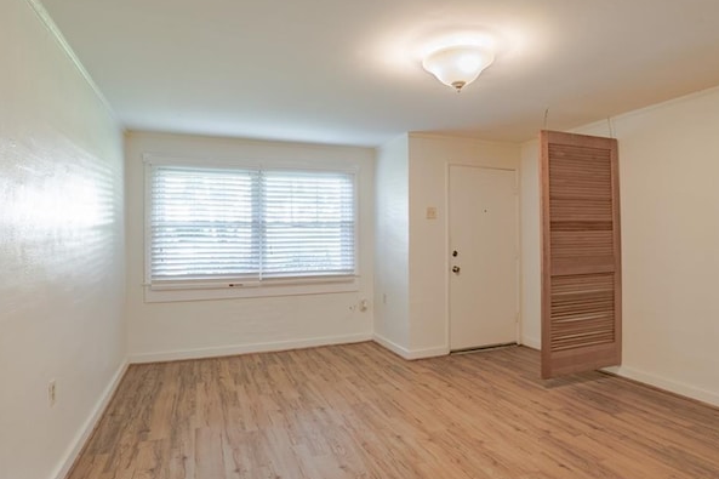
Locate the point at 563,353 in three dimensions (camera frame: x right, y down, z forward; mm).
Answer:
(1629, 911, 3352)

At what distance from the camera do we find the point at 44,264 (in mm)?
2035

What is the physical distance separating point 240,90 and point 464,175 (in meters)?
2.57

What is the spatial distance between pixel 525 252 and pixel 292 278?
2673 millimetres

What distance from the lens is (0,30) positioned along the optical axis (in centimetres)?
162

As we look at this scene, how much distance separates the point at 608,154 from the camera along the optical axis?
11.9ft

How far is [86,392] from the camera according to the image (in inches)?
107

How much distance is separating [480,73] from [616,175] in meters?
1.84

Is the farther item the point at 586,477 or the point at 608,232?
the point at 608,232

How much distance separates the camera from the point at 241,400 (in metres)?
3.26

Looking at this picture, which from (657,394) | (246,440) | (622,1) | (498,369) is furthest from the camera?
(498,369)

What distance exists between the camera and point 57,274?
2.21 m

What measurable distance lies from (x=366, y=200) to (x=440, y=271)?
1.28 metres

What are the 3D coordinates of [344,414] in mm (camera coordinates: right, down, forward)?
(-103, 1245, 3008)

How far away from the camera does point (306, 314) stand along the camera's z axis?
4.85 m

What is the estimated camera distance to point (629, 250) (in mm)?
3623

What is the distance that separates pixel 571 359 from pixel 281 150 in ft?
11.5

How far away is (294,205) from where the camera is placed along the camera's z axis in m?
4.79

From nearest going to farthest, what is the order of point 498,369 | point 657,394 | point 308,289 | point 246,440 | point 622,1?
point 622,1
point 246,440
point 657,394
point 498,369
point 308,289

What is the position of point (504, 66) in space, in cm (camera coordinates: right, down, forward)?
(89, -106, 257)

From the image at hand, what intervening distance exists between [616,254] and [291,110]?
9.95 ft

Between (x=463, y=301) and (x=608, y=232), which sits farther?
(x=463, y=301)
